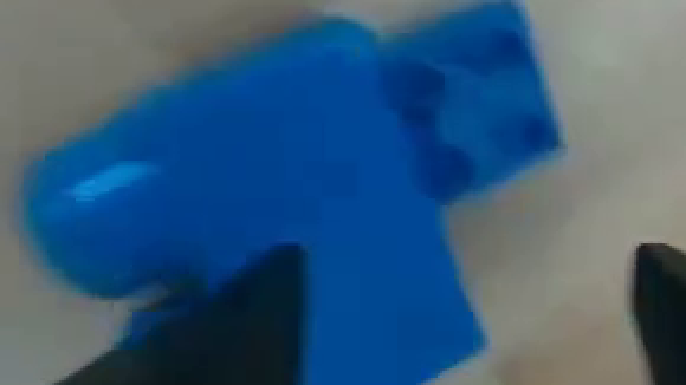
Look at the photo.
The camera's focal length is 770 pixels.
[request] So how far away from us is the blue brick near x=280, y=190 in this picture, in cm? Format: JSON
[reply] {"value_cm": 12.0}
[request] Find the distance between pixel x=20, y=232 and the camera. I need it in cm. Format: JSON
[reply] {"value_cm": 14.2}
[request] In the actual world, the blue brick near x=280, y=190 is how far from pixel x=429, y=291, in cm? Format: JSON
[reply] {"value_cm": 3.1}
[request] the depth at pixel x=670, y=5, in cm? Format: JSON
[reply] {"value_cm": 16.5}
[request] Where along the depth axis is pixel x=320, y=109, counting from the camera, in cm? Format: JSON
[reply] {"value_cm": 11.8}
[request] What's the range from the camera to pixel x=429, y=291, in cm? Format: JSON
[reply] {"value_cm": 13.0}
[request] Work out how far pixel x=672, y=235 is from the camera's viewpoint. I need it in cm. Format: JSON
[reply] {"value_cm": 18.0}
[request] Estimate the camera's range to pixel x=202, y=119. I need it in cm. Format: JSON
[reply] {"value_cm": 11.5}
